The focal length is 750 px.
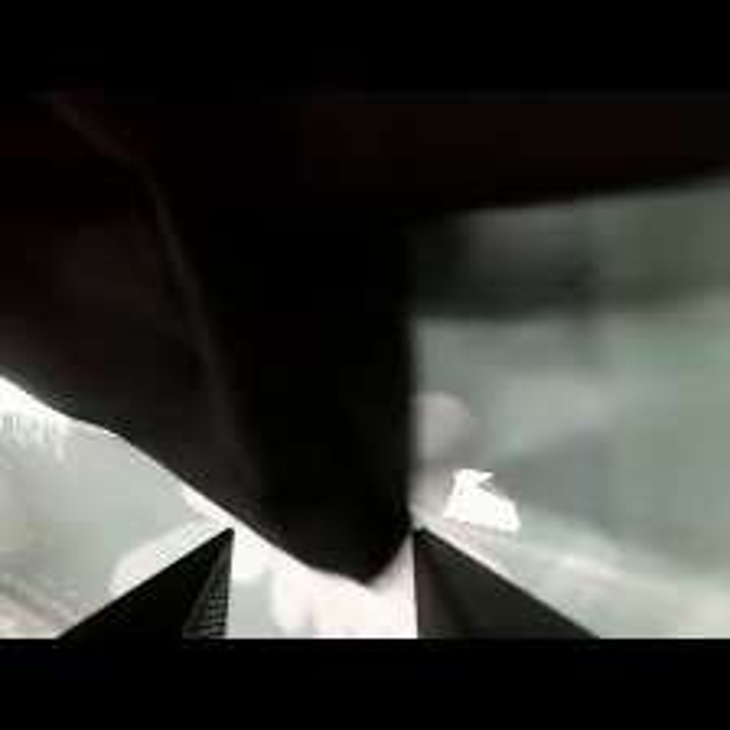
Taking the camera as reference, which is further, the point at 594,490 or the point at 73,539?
the point at 73,539

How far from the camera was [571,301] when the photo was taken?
0.138 metres

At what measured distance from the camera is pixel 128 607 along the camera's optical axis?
142mm

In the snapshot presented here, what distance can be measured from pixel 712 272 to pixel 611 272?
16 millimetres

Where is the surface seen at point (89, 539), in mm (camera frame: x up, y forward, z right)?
(-66, 367, -112)

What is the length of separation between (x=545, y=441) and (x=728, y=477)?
0.113ft

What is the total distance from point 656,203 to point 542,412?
4.8 centimetres

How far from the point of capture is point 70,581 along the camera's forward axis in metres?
0.412

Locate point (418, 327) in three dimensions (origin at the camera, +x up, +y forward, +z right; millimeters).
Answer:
(17, 165, 23)

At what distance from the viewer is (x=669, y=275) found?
12.4cm

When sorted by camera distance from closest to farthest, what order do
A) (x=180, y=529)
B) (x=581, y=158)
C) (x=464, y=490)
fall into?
(x=581, y=158)
(x=464, y=490)
(x=180, y=529)

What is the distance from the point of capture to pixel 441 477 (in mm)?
182

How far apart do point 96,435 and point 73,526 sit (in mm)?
87

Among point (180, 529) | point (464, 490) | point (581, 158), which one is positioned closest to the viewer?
point (581, 158)

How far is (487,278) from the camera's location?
0.487 feet

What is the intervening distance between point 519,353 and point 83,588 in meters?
0.320

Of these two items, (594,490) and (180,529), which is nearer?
(594,490)

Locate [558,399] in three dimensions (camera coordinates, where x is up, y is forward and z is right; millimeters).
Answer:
(1, 149, 48)

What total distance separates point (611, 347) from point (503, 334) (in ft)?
0.072

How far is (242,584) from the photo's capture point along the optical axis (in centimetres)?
27.7

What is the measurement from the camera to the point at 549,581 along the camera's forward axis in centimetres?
17.2

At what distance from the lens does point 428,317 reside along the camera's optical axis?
0.162 m
